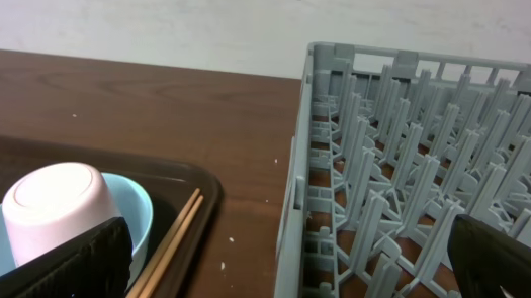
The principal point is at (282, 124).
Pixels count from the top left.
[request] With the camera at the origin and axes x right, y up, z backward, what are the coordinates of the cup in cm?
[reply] (-14.1, -4.9, -20.4)
